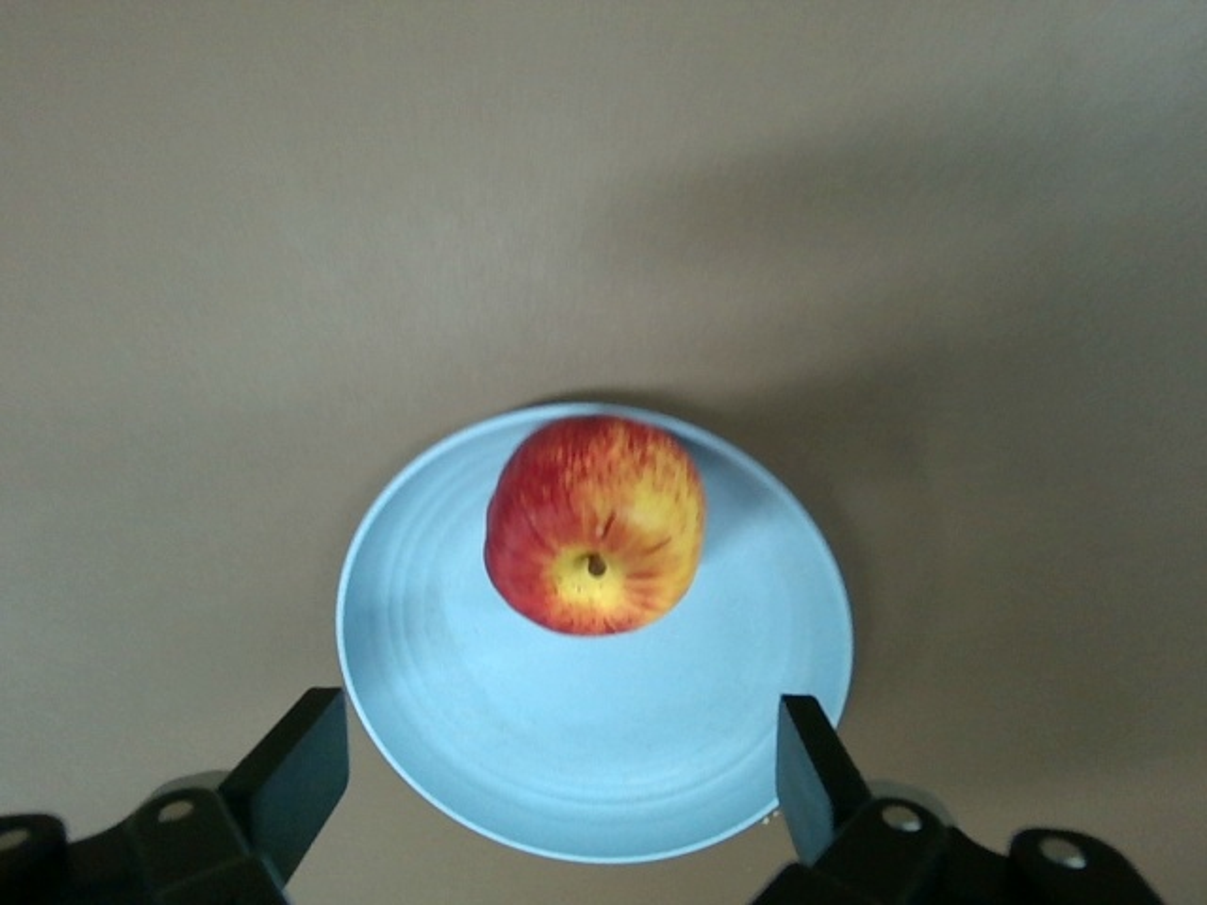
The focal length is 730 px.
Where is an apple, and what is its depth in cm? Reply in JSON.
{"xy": [596, 504], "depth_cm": 21.3}
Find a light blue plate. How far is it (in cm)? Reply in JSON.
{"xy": [617, 749], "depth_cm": 31.4}
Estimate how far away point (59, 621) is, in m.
0.33
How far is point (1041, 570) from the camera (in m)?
0.28
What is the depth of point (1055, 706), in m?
0.30
